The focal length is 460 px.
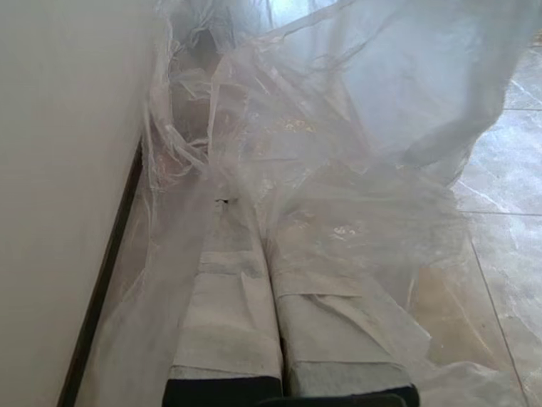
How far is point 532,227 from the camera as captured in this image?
108.6cm

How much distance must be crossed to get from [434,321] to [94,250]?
0.655 m

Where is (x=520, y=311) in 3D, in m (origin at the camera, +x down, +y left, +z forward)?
(0.206, -0.468, 0.938)

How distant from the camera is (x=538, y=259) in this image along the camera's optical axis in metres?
1.027

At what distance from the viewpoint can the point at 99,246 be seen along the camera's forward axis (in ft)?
2.865

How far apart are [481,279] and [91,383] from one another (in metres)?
0.779

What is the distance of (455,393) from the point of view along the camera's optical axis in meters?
0.819

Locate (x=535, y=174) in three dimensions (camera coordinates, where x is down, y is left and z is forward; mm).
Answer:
(-69, -636, 1205)

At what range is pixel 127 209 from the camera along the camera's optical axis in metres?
1.036

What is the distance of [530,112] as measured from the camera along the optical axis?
1392mm

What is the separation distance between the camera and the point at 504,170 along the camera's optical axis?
3.977 ft

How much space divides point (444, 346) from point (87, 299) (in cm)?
65.7

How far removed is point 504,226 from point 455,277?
7.88 inches

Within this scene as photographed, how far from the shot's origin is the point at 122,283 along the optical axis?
3.077 feet

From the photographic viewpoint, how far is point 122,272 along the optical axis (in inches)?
37.44

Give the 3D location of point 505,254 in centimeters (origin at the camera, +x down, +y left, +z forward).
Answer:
(10.6, -48.5, 103.1)
